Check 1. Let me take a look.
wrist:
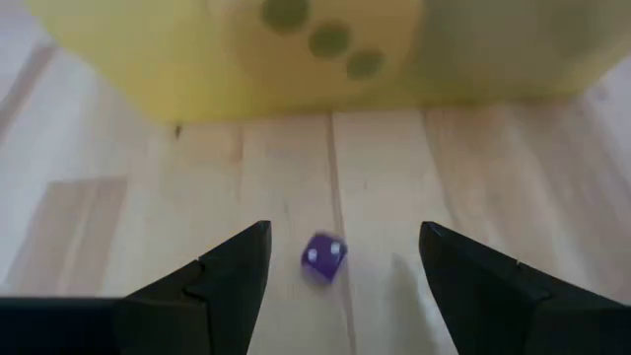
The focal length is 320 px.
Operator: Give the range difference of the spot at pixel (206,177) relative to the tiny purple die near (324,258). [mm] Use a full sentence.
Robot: Measured from the camera, the spot at pixel (206,177) sits behind the tiny purple die near (324,258) by 34 mm.
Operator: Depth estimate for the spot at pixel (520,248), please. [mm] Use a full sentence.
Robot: The distance from the camera to the spot at pixel (520,248) comes out to 123 mm.
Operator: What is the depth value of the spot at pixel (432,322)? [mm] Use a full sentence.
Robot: Measured from the camera, the spot at pixel (432,322) is 111 mm away.
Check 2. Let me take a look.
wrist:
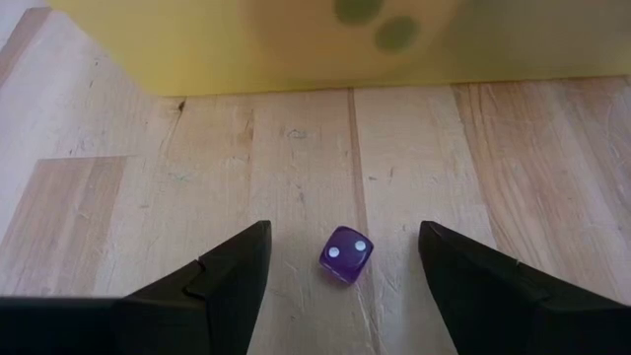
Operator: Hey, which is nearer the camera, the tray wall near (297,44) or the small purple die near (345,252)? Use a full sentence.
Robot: In the comparison between the tray wall near (297,44) and the small purple die near (345,252), the closer to the camera is the small purple die.
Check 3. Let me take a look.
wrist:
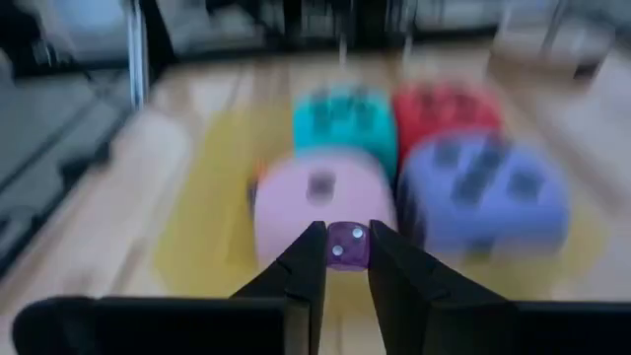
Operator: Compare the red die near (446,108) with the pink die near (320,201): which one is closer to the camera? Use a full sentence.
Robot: Checking the red die near (446,108) against the pink die near (320,201), the one with less depth is the pink die.
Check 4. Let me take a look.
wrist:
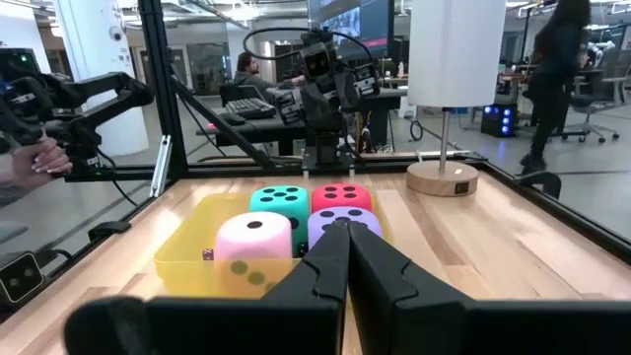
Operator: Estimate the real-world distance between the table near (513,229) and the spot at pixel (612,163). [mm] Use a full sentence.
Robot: The real-world distance between the table near (513,229) and the spot at pixel (612,163) is approximately 4017 mm.
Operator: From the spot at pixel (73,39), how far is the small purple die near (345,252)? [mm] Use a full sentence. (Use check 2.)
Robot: The distance separating the spot at pixel (73,39) and the small purple die near (345,252) is roughly 181 mm.
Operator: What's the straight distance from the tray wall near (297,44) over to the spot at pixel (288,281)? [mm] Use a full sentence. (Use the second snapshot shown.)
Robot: Between the tray wall near (297,44) and the spot at pixel (288,281), the distance is 85 mm.
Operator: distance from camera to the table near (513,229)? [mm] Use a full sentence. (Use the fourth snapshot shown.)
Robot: Seen from the camera, the table near (513,229) lies at a depth of 489 mm.
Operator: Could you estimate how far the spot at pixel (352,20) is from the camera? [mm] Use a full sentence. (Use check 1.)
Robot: The camera depth at the spot at pixel (352,20) is 114 mm.
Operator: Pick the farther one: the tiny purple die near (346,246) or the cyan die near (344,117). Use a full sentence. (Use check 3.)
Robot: Depth comparison of the tiny purple die near (346,246) and the cyan die near (344,117): the farther is the cyan die.
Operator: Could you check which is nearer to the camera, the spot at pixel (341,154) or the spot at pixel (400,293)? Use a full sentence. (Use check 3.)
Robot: Measured from the camera, the closer of the spot at pixel (341,154) and the spot at pixel (400,293) is the spot at pixel (400,293).
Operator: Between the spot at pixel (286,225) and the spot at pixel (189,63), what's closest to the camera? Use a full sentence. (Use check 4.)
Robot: For the spot at pixel (286,225) versus the spot at pixel (189,63), closer to the camera is the spot at pixel (286,225).
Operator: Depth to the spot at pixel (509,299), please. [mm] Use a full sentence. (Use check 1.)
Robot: The distance from the camera to the spot at pixel (509,299) is 63 mm.
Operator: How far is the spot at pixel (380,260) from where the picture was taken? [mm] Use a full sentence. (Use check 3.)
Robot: The spot at pixel (380,260) has a depth from the camera of 86 mm.
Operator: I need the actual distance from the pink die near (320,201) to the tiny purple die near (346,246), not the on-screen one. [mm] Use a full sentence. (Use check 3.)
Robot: The tiny purple die near (346,246) lies at a distance from the pink die near (320,201) of about 83 mm.
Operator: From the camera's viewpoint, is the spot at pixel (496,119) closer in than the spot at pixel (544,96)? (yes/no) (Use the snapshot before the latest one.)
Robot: Yes
